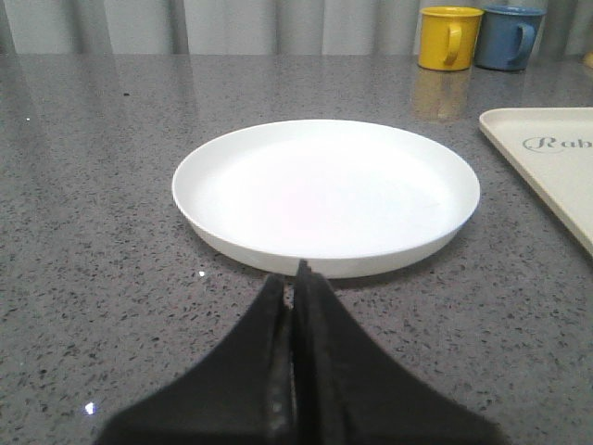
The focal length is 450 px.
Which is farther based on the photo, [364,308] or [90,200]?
[90,200]

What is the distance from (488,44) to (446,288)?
46.0 cm

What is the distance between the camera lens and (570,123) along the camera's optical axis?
1.296ft

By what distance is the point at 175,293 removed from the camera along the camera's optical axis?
0.696ft

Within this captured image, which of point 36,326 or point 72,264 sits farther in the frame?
point 72,264

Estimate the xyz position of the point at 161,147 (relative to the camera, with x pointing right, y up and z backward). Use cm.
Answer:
(-11.0, 4.4, -36.9)

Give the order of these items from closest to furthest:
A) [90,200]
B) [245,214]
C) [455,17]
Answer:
1. [245,214]
2. [90,200]
3. [455,17]

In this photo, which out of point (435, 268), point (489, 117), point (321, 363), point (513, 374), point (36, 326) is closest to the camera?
point (321, 363)

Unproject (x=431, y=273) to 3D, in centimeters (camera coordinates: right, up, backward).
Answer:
(6.6, -3.5, -22.3)

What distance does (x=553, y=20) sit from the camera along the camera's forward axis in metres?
0.649

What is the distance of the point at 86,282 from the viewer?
22.0cm

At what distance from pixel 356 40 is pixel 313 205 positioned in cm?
45.2

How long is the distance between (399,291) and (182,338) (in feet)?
0.324

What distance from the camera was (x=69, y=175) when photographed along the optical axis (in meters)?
0.322

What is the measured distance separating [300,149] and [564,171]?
18.7 centimetres

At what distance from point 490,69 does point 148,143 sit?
0.439 metres

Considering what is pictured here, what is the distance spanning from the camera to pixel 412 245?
0.683ft

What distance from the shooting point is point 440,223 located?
0.844 feet

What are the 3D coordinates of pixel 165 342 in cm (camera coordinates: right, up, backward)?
(-5.4, -5.7, -18.5)

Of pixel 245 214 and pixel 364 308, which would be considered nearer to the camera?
pixel 364 308

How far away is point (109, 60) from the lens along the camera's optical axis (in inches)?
25.46

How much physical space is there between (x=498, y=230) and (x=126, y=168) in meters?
0.253

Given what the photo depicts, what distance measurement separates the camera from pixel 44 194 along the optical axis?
299 millimetres
